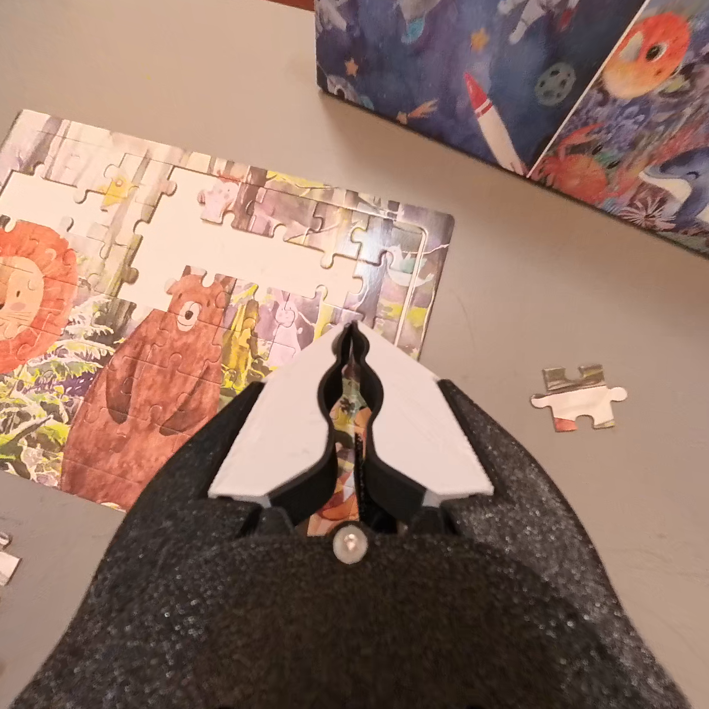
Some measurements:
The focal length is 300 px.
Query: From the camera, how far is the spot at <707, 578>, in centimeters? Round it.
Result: about 15 centimeters
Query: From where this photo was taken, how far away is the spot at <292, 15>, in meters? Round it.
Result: about 0.21 meters
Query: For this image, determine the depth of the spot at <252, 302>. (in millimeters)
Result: about 177 millimeters
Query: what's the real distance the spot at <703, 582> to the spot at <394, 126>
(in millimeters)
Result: about 303 millimeters
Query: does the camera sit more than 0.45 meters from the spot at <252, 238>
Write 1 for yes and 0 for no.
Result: 0
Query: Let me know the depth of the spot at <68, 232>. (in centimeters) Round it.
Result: about 19 centimeters
